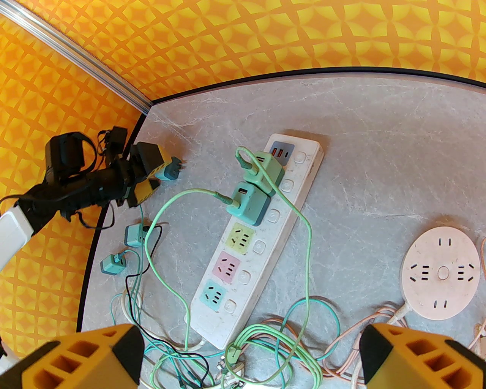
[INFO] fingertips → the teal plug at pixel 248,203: 0.202 meters
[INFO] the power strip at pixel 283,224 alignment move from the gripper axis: right: 0.044 meters and down: 0.071 meters
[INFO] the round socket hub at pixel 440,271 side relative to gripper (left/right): right
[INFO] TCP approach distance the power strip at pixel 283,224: 0.203 meters
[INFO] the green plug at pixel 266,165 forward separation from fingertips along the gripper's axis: 0.221 meters
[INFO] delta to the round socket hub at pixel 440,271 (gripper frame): right: 0.198 meters, down: 0.061 meters and forward: 0.085 meters
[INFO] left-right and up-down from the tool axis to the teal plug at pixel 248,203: right: 0.003 meters and down: 0.041 meters
